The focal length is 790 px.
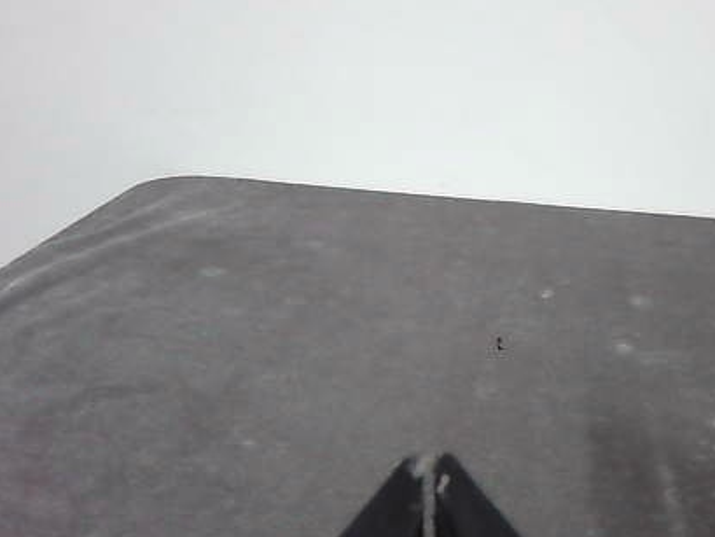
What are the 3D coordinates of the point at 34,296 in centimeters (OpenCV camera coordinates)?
(-21.0, 1.9, 54.3)

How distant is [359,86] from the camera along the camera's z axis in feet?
2.362

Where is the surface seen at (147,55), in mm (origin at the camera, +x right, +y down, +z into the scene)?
(-188, -193, 747)

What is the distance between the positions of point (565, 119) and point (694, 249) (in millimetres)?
161

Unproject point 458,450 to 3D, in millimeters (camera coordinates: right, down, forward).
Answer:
(49, 89, 381)

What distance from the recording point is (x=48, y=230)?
83.4 cm

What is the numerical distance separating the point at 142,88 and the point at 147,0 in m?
0.077

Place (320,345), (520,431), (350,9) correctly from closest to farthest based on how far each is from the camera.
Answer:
(520,431)
(320,345)
(350,9)

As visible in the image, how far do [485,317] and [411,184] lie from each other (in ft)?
0.838

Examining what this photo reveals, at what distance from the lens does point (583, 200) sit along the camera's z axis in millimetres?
718

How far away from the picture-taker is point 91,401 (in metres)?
0.425

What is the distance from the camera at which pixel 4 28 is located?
0.764 meters

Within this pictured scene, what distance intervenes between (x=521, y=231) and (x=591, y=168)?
0.326 ft

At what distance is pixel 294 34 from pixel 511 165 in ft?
0.737

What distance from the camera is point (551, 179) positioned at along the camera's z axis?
2.349 ft

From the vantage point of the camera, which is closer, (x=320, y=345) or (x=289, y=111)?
(x=320, y=345)

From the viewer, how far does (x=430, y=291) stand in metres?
0.554

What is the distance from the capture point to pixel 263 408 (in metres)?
0.417

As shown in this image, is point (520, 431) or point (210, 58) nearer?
point (520, 431)

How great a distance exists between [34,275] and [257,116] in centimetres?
26.3

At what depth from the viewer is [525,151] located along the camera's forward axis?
0.712m

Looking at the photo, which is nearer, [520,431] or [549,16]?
[520,431]

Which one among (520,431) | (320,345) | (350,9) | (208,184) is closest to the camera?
(520,431)
